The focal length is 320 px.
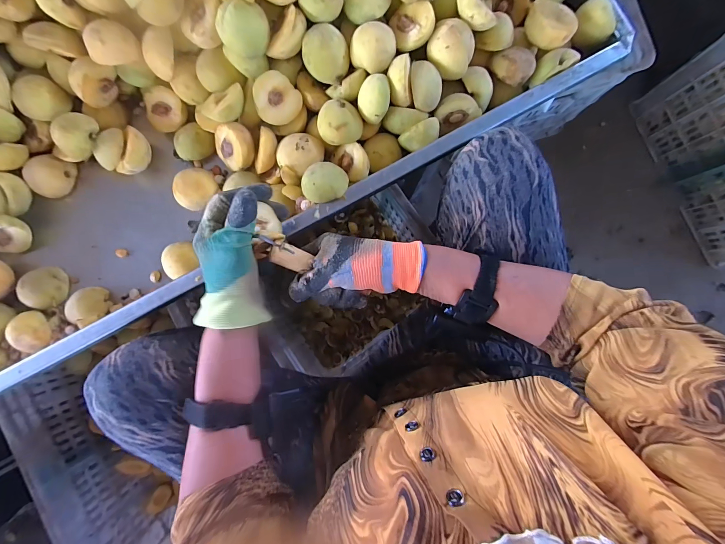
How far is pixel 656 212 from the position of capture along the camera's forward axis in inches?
34.59

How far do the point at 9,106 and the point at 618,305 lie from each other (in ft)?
2.49

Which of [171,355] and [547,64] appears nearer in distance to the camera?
[171,355]

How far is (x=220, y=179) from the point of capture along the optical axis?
46.5cm

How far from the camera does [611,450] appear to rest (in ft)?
0.65

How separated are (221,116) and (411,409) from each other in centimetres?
42.0

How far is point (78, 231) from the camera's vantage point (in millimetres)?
472

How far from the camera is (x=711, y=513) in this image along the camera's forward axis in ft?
0.51

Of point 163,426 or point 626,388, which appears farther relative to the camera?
point 163,426

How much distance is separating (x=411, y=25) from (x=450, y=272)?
0.32 m

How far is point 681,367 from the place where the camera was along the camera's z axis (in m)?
0.23

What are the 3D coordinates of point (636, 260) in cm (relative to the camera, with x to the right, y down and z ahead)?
(77.1, -3.3, 89.5)

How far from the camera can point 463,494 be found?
22.5cm

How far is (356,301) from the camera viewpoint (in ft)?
1.14

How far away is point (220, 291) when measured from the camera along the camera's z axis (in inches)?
12.12

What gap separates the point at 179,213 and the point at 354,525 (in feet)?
1.47

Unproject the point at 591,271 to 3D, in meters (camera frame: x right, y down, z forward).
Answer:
(0.673, -0.001, 0.935)

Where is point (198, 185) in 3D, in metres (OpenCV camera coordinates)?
(-0.229, -0.121, 0.445)

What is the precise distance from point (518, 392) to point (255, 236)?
0.29 metres

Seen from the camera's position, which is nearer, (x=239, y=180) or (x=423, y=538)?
(x=423, y=538)

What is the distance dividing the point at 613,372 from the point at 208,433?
0.37 m

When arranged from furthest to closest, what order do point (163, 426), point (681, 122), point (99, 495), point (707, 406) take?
point (681, 122), point (99, 495), point (163, 426), point (707, 406)

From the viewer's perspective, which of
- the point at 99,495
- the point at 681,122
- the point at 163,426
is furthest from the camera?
the point at 681,122
